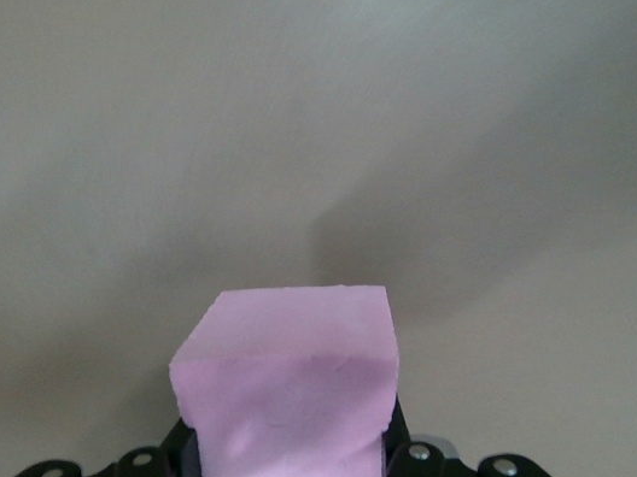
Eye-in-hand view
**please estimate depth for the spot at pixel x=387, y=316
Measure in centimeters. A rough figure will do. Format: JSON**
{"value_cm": 15}

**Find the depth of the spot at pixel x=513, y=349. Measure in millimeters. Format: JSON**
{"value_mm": 244}

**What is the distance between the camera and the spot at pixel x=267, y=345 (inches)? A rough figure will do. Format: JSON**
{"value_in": 5}

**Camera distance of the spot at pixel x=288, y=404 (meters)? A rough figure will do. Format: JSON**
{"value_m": 0.12}

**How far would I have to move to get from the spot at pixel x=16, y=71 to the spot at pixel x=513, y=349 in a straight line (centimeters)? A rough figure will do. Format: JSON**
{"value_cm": 28}

